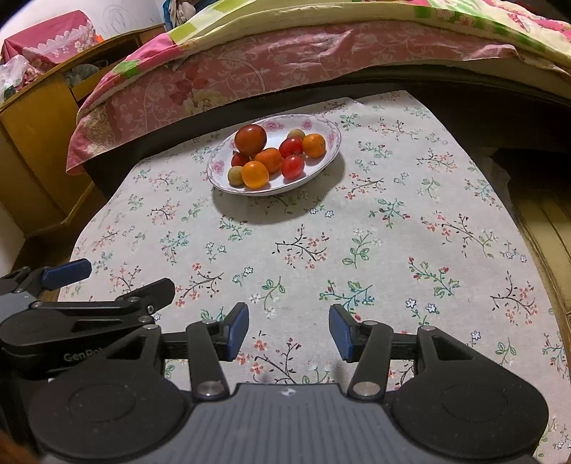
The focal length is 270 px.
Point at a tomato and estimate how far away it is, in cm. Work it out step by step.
Position in the image: (292, 166)
Endpoints: (282, 172), (304, 161)
Size in pixels = √((304 − 282)² + (172 − 161)²) = 25 px
Physical size ≈ 2.9 cm
Distance = focal length × physical size ÷ size in pixels = 270 × 2.9 ÷ 25 = 31.3 cm
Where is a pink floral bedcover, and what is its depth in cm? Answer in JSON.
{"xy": [125, 108], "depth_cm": 40.4}
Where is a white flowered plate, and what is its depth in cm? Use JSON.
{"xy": [278, 126], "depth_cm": 37.4}
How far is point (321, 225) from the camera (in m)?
0.27
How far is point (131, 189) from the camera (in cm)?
41.1
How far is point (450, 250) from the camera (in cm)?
21.6
